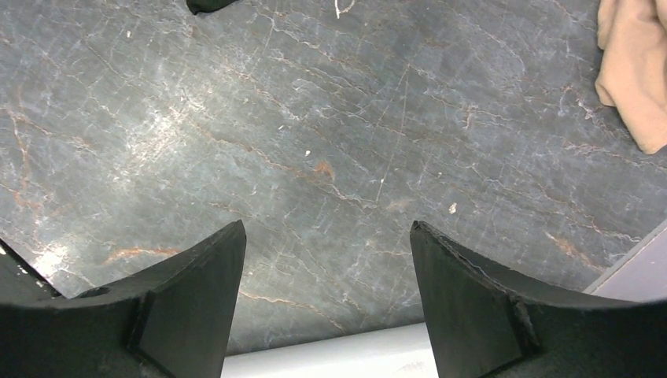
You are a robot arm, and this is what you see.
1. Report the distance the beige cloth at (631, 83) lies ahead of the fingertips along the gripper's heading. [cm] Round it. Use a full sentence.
For the fingertips to be even with the beige cloth, the arm must advance 17 cm.
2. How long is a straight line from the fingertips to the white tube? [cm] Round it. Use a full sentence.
The separation between the fingertips and the white tube measures 18 cm.
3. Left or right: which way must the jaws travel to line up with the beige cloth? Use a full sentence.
Relative to the gripper, the beige cloth is on the right.
